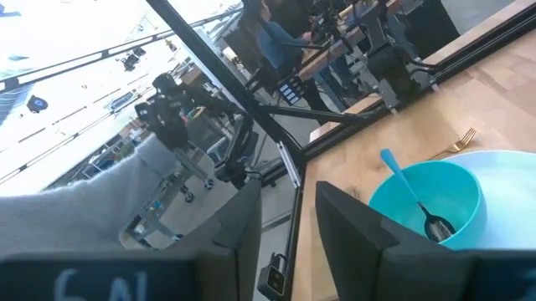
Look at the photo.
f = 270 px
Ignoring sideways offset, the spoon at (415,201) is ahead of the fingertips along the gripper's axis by 0.279 m.
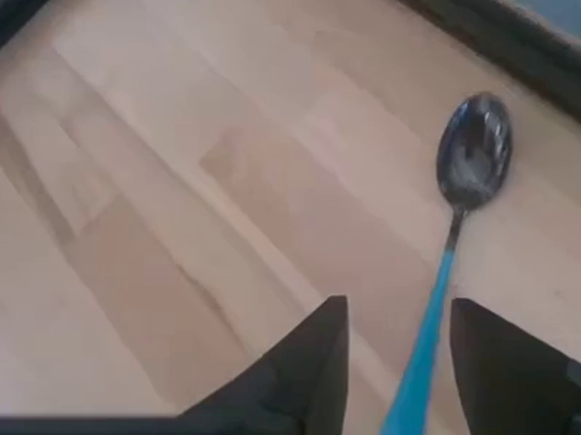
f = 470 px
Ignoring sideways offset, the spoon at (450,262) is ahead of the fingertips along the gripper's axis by 0.109 m.
